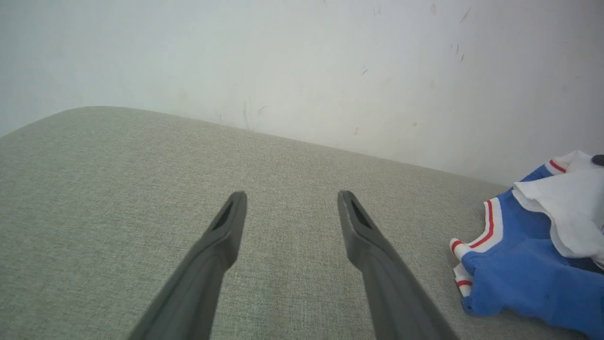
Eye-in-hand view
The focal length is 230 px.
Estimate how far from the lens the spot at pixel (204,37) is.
455 millimetres
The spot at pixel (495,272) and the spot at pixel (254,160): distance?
273 millimetres
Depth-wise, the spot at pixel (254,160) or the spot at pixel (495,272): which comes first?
The spot at pixel (495,272)
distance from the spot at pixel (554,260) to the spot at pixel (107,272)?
347 millimetres
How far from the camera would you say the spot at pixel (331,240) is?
219 millimetres
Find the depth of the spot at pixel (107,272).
158 millimetres
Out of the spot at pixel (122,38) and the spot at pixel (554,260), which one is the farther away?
The spot at pixel (122,38)
